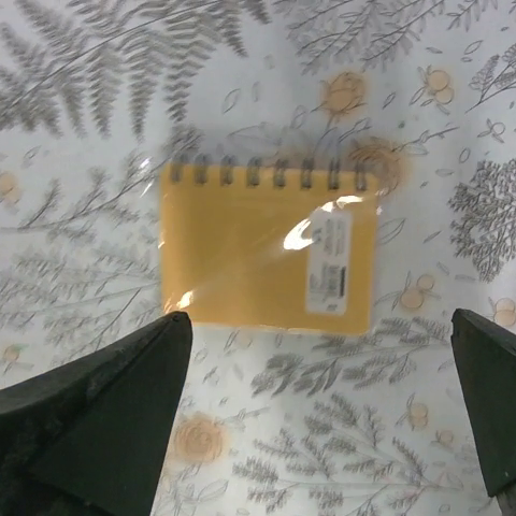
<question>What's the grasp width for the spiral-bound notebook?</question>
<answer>10.4 centimetres.</answer>
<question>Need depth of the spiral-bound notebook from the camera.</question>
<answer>22.6 centimetres.</answer>
